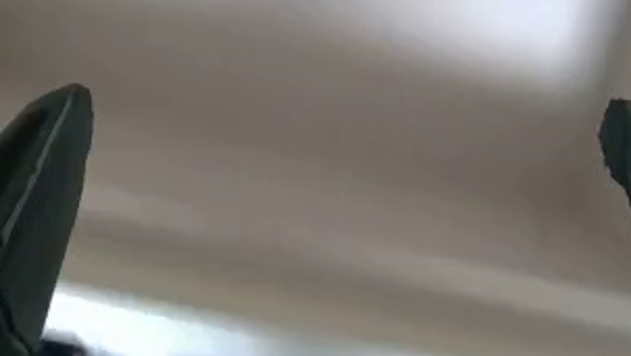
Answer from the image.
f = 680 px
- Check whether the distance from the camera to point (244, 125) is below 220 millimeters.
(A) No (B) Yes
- A
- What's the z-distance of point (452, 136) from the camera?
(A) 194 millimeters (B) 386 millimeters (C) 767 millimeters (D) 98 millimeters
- B
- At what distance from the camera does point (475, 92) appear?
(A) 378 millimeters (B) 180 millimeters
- A
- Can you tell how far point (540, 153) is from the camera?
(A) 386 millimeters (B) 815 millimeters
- A
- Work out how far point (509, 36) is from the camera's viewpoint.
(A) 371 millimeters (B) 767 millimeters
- A
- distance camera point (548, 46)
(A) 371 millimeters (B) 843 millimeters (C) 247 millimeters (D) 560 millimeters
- A
